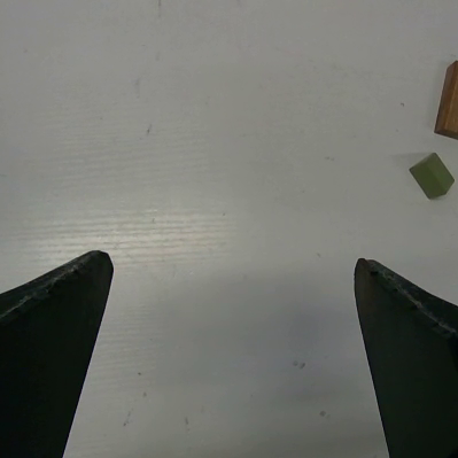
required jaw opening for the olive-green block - 24 millimetres
